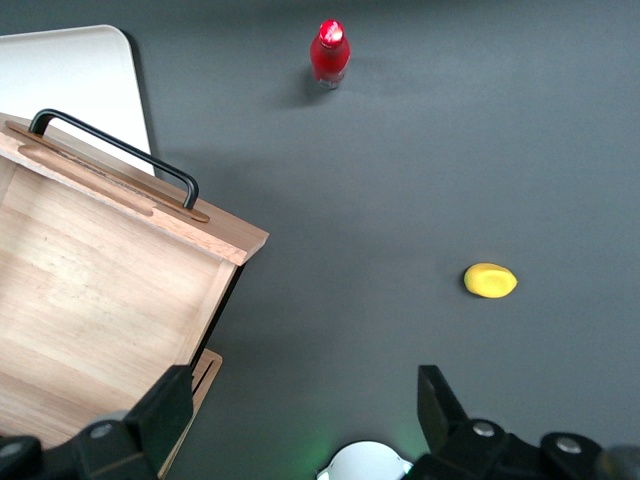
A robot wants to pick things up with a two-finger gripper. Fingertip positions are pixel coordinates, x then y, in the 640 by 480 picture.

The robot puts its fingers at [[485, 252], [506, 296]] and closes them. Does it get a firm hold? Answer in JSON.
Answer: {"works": true}

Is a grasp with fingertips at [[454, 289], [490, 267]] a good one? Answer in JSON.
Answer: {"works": false, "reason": "finger_hits_object"}

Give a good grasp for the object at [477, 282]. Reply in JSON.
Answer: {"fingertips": [[485, 298], [489, 257]]}

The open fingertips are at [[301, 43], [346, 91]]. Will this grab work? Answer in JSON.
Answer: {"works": false, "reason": "misses"}

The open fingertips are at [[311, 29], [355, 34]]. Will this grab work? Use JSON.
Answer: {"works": true}

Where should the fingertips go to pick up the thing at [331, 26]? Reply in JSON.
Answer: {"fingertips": [[309, 22], [349, 65]]}

